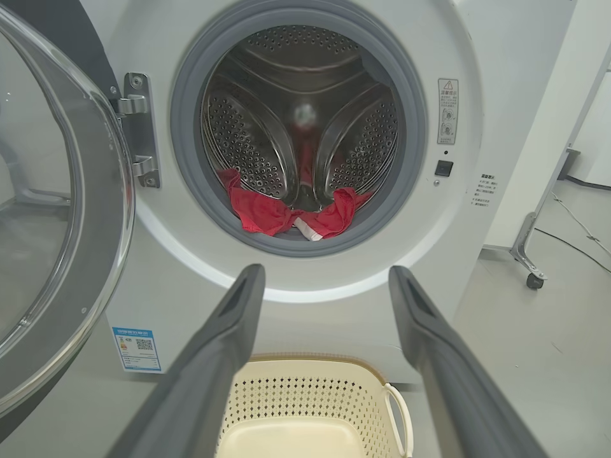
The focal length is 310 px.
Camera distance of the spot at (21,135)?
Approximately 10.3 in.
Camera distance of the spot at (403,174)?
Approximately 17.0 in.
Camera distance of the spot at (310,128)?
Approximately 29.1 in.
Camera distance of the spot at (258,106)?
Approximately 28.5 in.
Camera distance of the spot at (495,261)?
Approximately 47.7 in.
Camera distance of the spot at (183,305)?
Approximately 20.1 in.
